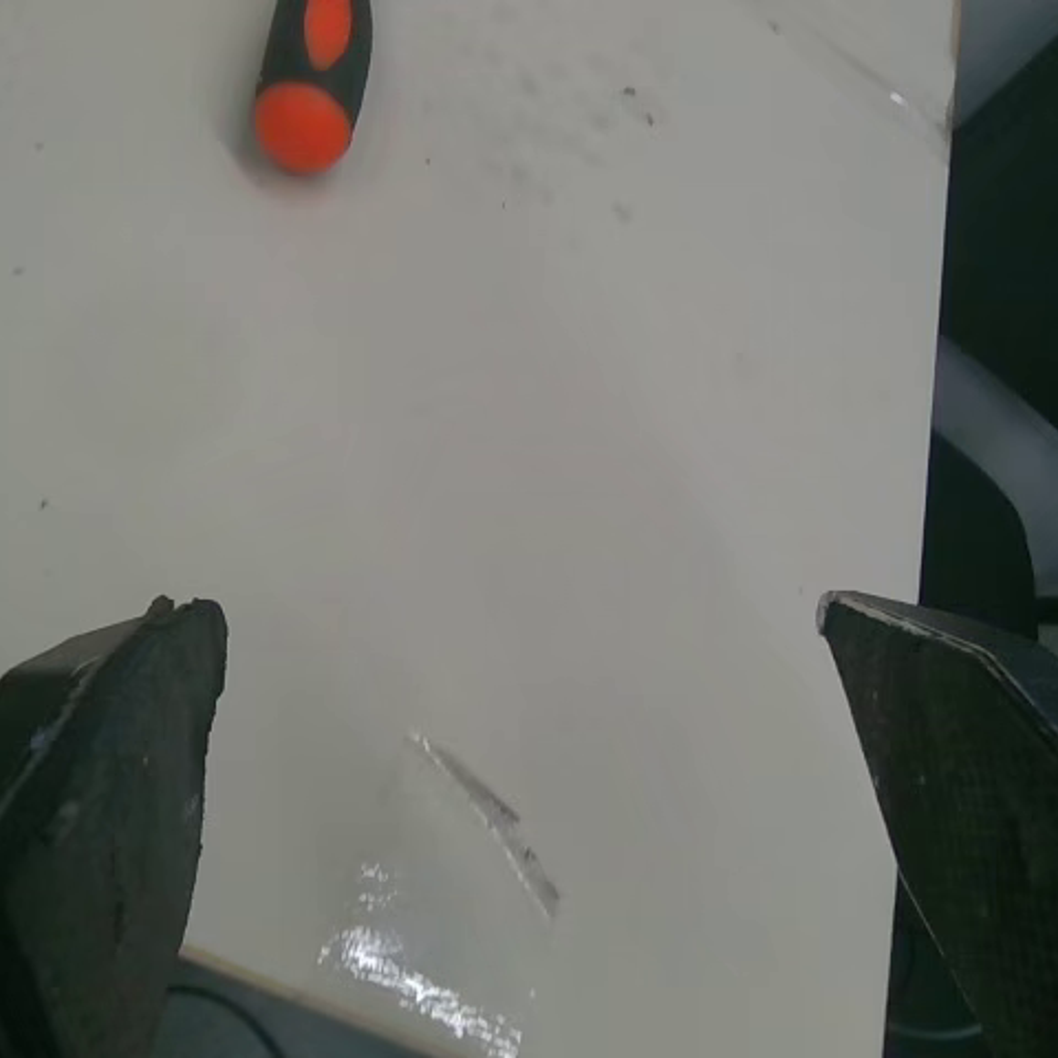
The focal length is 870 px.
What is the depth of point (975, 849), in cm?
7.2
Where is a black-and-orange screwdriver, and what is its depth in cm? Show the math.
Location: (314, 78)
Edges: (261, 70), (362, 93)
Apparent span = sqrt((362 - 261)^2 + (93 - 70)^2) = 104 px
Physical span: about 2.4 cm
Distance = focal length * physical span / apparent span = 870 * 2.4 / 104 = 20.1 cm
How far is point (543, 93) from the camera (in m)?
0.260
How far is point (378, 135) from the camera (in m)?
0.227
